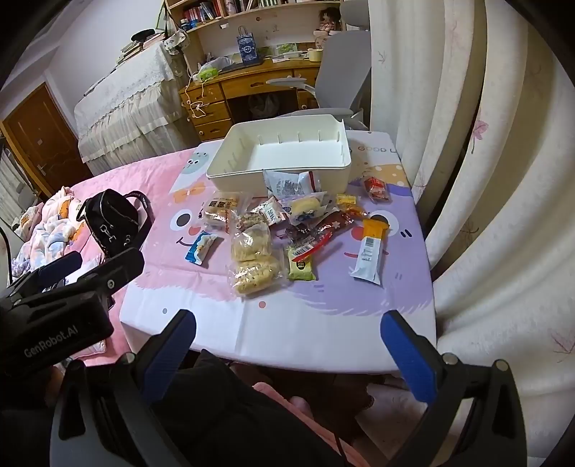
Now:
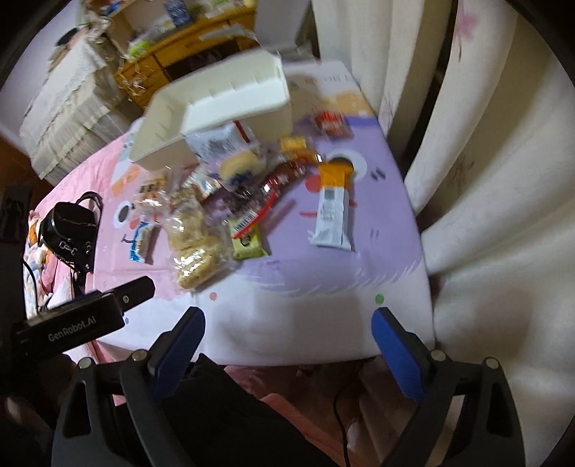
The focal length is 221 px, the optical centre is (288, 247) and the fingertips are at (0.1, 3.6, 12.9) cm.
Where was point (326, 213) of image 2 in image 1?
[366, 255]
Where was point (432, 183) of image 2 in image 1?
[445, 242]
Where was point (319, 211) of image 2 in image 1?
[360, 254]
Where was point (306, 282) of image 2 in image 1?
[342, 305]
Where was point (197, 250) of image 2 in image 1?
[259, 264]
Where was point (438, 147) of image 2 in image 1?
[453, 214]
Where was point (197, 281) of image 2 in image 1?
[253, 288]
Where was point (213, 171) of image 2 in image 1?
[287, 205]
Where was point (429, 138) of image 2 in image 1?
[447, 207]
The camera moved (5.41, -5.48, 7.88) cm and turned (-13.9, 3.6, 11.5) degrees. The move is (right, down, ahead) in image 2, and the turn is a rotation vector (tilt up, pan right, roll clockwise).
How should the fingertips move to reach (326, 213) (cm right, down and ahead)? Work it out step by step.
Match in image 1: (366, 255)
Lens distortion: small
Corrected for the turn = (366, 255) rotated by (13.9, -3.6, -11.5) degrees = (347, 187)
Disparity in y = 187 - 213 = -26 px
Pixels from centre = 187 - 247 = -60 px
Depth = (focal length · move down - pixels from centre · move ahead) / disparity = (221 · (-5.48) - (-60) · 7.88) / (-26) = (-1211.08 - (-472.8)) / (-26) = -738.28 / (-26) = 28.4 cm
Right of the camera = (x - centre x) · depth / focal length = (326 - 288) · 28.4 / 221 = 4.9 cm
Down from the camera = (y - centre y) · depth / focal length = (213 - 247) · 28.4 / 221 = -4.4 cm
Offset = (right, down, depth) - fingertips = (4.9, -4.4, 28.4) - (0.1, 3.6, 12.9) = (4.8, -8.0, 15.5) cm
If I closed now, would that point be between the fingertips? no
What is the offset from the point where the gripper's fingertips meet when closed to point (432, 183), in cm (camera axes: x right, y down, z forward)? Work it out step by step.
Match in image 1: (445, 242)
Lens distortion: too large to triangulate
Estimated depth ≈ 22.8 cm
Right of the camera ≈ 18.3 cm
Down from the camera ≈ -8.1 cm
Offset = (right, down, depth) - fingertips = (18.3, -8.1, 22.8) - (0.1, 3.6, 12.9) = (18.2, -11.7, 9.9) cm
If I closed now, would that point be between the fingertips? no
